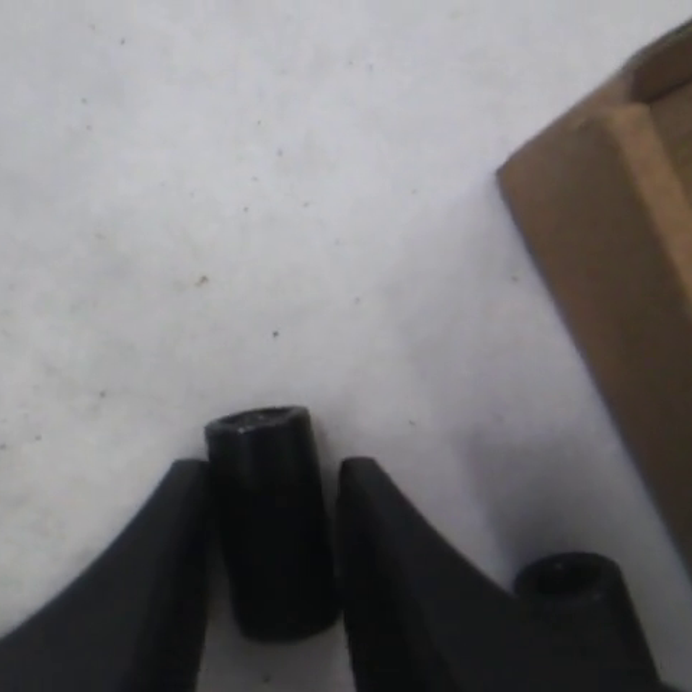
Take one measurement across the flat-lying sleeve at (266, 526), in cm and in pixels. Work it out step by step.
Real span ≈ 1.8 cm
Edge pixels: (218, 535), (327, 516)
Span in the image = sqrt((327 - 218)^2 + (535 - 516)^2) = 111 px
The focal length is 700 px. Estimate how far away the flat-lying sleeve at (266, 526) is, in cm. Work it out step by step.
Distance from the camera = focal length * real span / span in the image = 700 * 1.8 / 111 = 11.4 cm
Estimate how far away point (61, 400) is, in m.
0.122
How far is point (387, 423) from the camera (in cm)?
12.8
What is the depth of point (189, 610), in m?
0.092
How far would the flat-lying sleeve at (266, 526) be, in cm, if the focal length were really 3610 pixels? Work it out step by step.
Distance from the camera = focal length * real span / span in the image = 3610 * 1.8 / 111 = 58.5 cm
